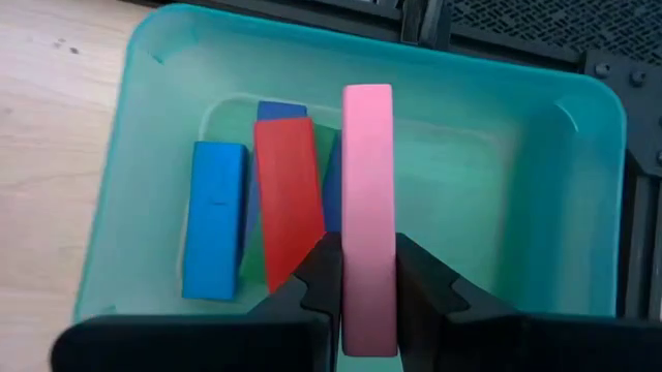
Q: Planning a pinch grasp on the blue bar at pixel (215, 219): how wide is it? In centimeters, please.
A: I'd put it at 2.7 cm.
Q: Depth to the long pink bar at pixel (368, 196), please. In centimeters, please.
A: 9.0 cm.
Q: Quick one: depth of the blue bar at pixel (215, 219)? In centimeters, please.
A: 16.0 cm or so.
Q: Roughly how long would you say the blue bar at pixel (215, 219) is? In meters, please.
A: Around 0.075 m, longest side.
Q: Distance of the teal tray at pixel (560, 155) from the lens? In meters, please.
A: Approximately 0.156 m.
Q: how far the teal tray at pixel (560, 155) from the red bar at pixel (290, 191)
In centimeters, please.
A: Approximately 12.6 cm.
